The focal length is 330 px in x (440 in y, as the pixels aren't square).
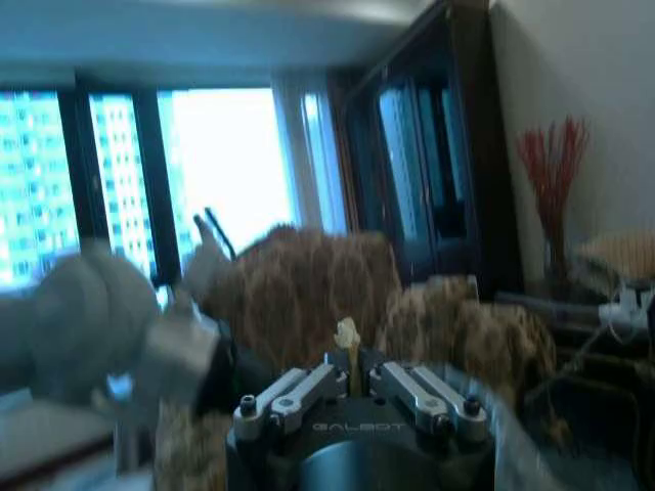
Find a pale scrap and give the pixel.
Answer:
[349,337]

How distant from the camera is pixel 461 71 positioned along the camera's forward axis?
1.771 meters

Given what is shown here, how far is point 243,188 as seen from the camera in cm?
273.4

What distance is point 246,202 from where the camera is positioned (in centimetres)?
274.0
